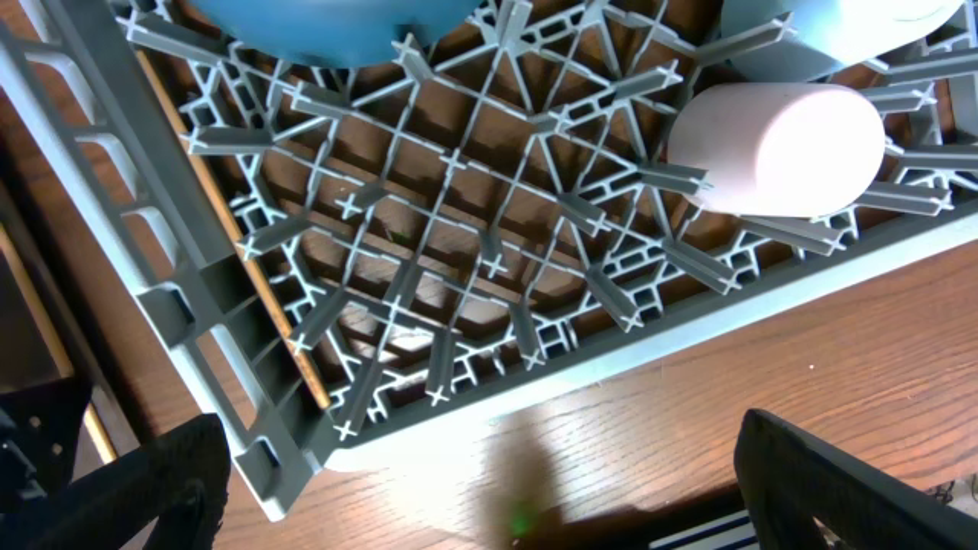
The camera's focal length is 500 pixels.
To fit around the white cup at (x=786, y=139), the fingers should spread 2.4 inches.
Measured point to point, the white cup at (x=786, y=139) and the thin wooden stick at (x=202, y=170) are 12.1 inches apart.
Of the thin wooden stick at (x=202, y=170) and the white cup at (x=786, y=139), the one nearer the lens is the white cup.
